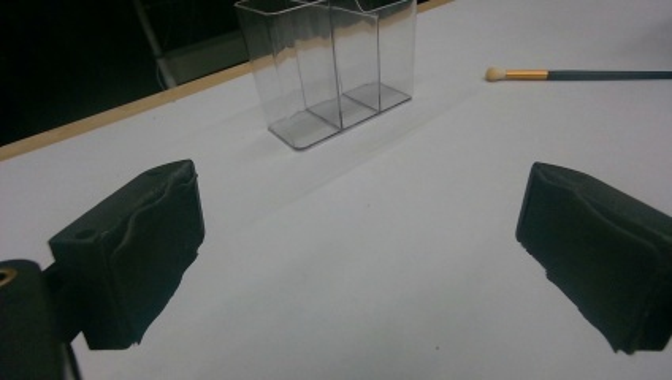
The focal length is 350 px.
> For this photo, is the box at (x=332, y=72) or the point at (x=80, y=98) closer to the camera?
the box at (x=332, y=72)
> Find the distance between the point at (x=87, y=187) and the camera. [mm]
265 mm
> How far are the box at (x=332, y=72) and the point at (x=164, y=102) from each other (mm)?
240 mm
> The point at (x=477, y=239) is how far from the point at (x=408, y=106) (mm)?
163 mm
> depth of the point at (x=477, y=239)
[mm]
186 mm
